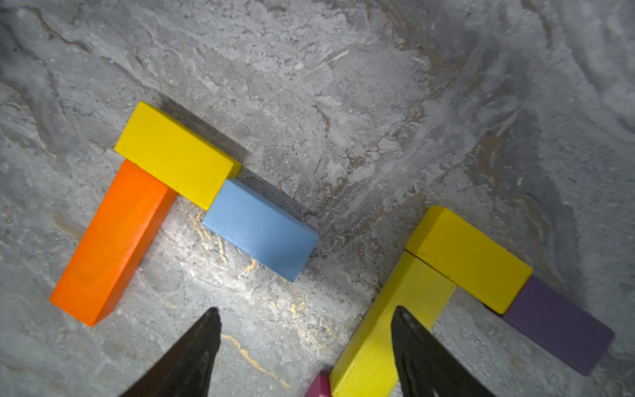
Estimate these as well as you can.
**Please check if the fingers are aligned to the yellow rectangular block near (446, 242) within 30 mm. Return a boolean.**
False

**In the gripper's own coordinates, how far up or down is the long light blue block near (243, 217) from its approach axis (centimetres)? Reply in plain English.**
For the arm to point straight at the long light blue block near (243, 217), its up/down shift in the tool frame is 2.3 cm up.

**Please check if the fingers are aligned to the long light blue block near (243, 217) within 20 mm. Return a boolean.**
False

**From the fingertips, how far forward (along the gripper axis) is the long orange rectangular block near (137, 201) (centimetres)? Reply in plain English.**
Projected onto the approach axis, the distance from the fingertips to the long orange rectangular block near (137, 201) comes to 4.6 cm.

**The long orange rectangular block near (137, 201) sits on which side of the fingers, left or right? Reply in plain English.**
In the photo, the long orange rectangular block near (137, 201) is found to the left of the gripper.

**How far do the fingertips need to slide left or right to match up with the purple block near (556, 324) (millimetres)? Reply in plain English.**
The left-right offset of the purple block near (556, 324) with respect to the end effector is 140 mm right.

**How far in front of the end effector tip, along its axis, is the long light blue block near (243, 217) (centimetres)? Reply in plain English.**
The forward offset of the long light blue block near (243, 217) from the gripper's fingertips along the gripper's pointing direction is 4.2 cm.

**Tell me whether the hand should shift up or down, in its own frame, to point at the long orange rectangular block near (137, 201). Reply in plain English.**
In the tool frame, the vertical direction toward the long orange rectangular block near (137, 201) is up.

